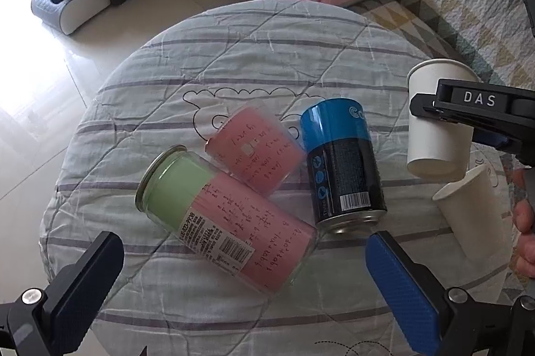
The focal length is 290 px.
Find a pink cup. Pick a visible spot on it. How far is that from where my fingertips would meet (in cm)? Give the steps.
Where the fingertips would meet: at (241, 225), depth ≈ 13.1 cm
Pink cup: at (253, 144), depth ≈ 23.6 cm
Ahead = object depth - fingertip depth = 23.6 - 13.1 = 10.5 cm
Right of the fingertips ≈ 0.9 cm
Down from the fingertips ≈ -3.9 cm
Straight-line distance = √(ahead² + right² + down²) = √(10.5² + 0.9² + (-3.9)²) = 11.2 cm
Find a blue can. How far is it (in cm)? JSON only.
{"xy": [345, 182], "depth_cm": 22.4}
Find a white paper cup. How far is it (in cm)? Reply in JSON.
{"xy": [437, 146], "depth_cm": 18.3}
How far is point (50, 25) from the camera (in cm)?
138.7
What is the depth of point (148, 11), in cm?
146.1
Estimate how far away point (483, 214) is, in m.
0.21
